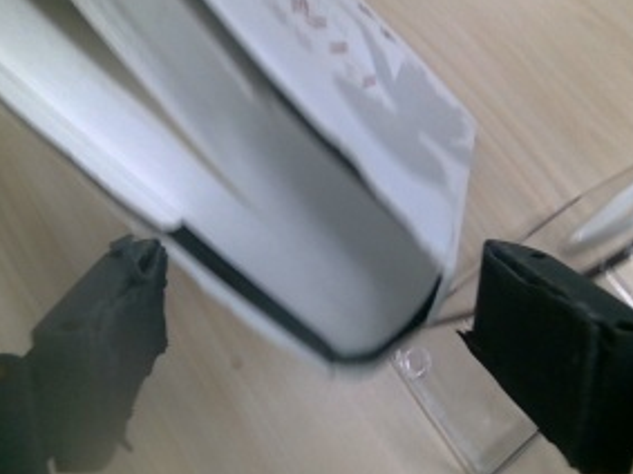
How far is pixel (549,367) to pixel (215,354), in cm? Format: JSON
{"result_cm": 18.0}
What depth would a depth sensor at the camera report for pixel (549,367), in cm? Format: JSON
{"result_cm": 8.0}
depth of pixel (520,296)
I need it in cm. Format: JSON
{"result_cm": 8.6}
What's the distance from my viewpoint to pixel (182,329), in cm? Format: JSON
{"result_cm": 23.4}
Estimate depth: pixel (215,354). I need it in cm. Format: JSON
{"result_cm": 23.4}
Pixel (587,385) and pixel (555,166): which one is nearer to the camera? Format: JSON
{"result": "pixel (587,385)"}
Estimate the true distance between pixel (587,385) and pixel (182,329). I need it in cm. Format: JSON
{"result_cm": 19.4}
